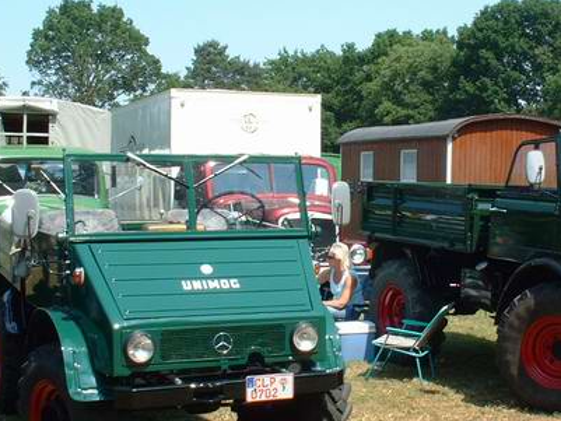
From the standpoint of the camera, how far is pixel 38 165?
39.0ft

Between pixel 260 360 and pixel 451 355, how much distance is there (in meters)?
5.27

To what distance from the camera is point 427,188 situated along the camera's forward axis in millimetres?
10128

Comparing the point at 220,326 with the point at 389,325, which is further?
the point at 389,325

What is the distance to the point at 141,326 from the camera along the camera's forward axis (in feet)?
18.4

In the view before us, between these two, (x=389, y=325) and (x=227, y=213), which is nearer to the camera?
(x=227, y=213)

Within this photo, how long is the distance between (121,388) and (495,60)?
4983 cm

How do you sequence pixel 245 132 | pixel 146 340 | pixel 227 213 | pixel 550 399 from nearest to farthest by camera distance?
pixel 146 340, pixel 227 213, pixel 550 399, pixel 245 132

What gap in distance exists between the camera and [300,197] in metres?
6.83

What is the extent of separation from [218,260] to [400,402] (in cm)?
298

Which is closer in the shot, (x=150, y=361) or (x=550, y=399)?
(x=150, y=361)

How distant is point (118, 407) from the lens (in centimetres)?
556

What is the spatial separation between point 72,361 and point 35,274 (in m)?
1.32

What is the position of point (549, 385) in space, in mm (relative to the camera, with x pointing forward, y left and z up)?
(8107, -2074, -1351)

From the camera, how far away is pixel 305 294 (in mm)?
6177

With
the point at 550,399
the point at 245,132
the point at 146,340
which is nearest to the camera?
the point at 146,340

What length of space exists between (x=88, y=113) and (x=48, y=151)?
13.7 ft

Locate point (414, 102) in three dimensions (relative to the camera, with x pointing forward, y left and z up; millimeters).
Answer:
(56514, -7130, 5722)

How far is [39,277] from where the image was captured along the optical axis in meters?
6.79

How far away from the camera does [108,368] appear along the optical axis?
5.61 metres

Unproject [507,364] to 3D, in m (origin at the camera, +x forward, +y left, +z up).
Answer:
(8.36, -1.80, -1.22)

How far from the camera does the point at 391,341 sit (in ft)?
31.1

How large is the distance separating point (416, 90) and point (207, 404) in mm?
52230
